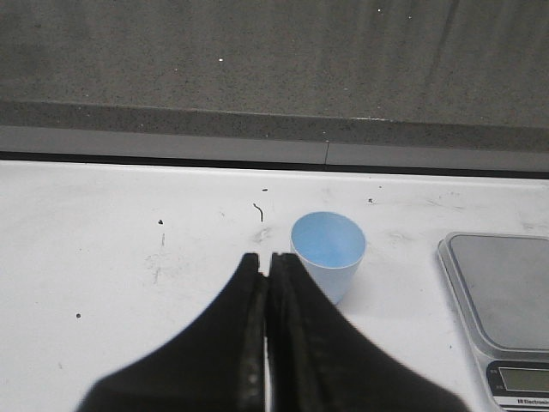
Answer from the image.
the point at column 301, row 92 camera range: 60.8 centimeters.
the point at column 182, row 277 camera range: 46.8 centimeters.
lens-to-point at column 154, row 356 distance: 6.8 centimeters.
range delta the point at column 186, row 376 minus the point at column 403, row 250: -45.9 centimeters.
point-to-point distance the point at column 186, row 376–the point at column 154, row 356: 0.9 centimeters.
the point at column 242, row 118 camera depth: 56.3 centimeters.
